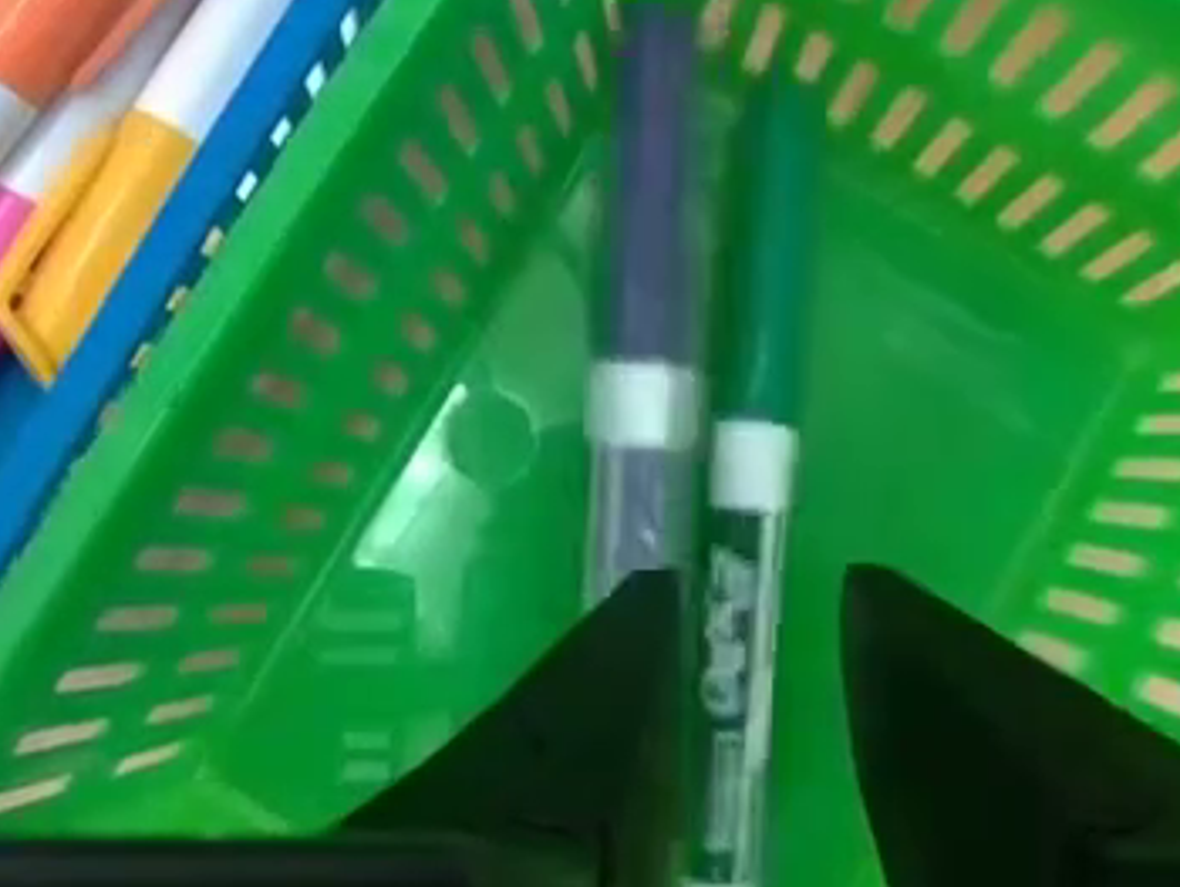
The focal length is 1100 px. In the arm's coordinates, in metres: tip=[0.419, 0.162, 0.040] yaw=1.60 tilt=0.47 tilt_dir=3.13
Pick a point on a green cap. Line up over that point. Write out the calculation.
Green cap: at (770, 271)
Going straight down, the gripper lands at: (747, 611)
Error right in the image: about 0.004 m
Error up in the image: about 0.045 m
Image right, in the arm's axes = (cos(yaw), sin(yaw)) = (cos(1.60), sin(1.60)) = (-0.029, 1.000)
Image up, in the arm's axes = (-sin(yaw), cos(yaw)) = (-1.000, -0.029)
Move = error right * image right + error up * image up = 0.004 * (-0.029, 1.000) + 0.045 * (-1.000, -0.029) = (-0.045, 0.003) m
Goal = tip + move = (0.419, 0.162) + (-0.045, 0.003) = (0.374, 0.165) m
Length of the move = sqrt((-0.045)^2 + 0.003^2) = 0.045 m
Lined up to begin with (within 0.02 m)? 0.045 >= 0.02, so no
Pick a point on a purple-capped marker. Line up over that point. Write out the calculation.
Purple-capped marker: at (649, 322)
Going straight down, the gripper lands at: (747, 611)
Error right in the image: about -0.012 m
Error up in the image: about 0.037 m
Image right, in the arm's axes = (cos(yaw), sin(yaw)) = (cos(1.60), sin(1.60)) = (-0.029, 1.000)
Image up, in the arm's axes = (-sin(yaw), cos(yaw)) = (-1.000, -0.029)
Move = error right * image right + error up * image up = -0.012 * (-0.029, 1.000) + 0.037 * (-1.000, -0.029) = (-0.037, -0.013) m
Goal = tip + move = (0.419, 0.162) + (-0.037, -0.013) = (0.382, 0.149) m
Length of the move = sqrt((-0.037)^2 + (-0.013)^2) = 0.039 m
Lined up to begin with (within 0.02 m)? 0.039 >= 0.02, so no
